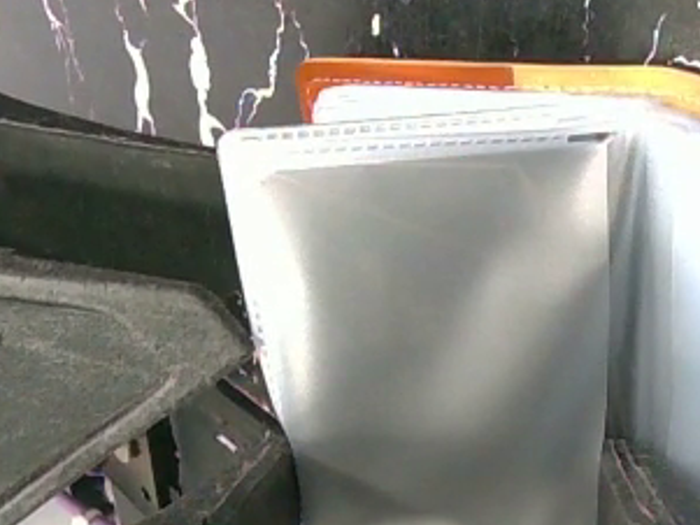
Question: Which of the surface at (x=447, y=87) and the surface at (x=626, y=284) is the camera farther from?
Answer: The surface at (x=447, y=87) is farther.

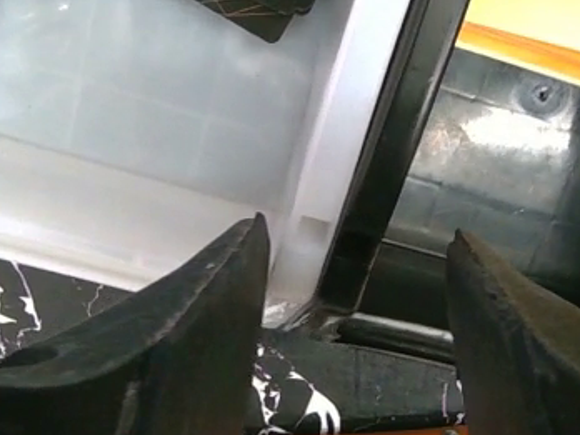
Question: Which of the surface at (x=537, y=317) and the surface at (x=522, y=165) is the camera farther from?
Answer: The surface at (x=522, y=165) is farther.

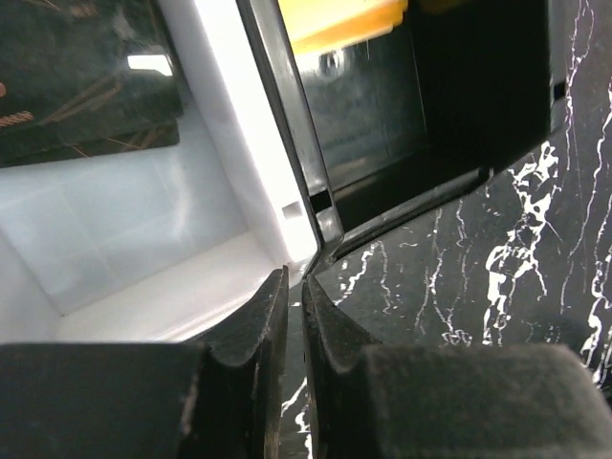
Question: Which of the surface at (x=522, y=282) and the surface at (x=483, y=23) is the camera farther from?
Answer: The surface at (x=522, y=282) is farther.

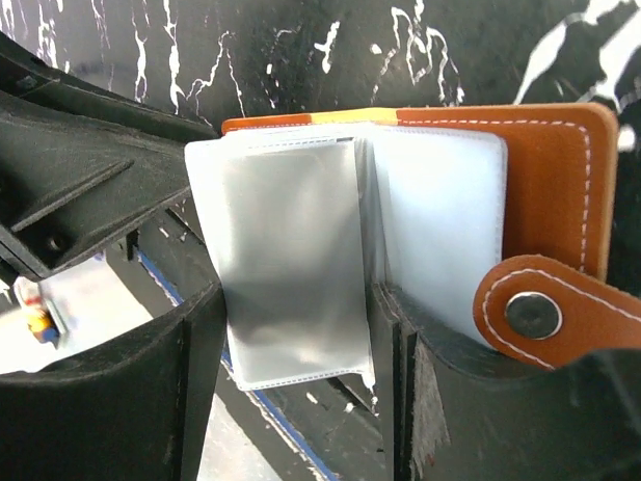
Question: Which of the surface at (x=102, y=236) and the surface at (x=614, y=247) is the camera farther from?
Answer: The surface at (x=102, y=236) is farther.

